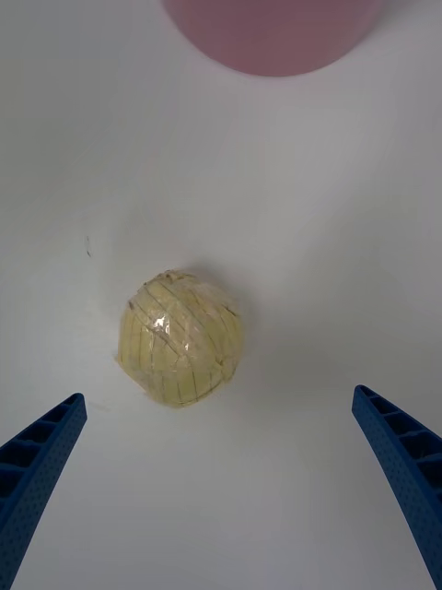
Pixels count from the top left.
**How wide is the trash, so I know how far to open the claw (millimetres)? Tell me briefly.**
In reality, the trash is 64 mm wide.

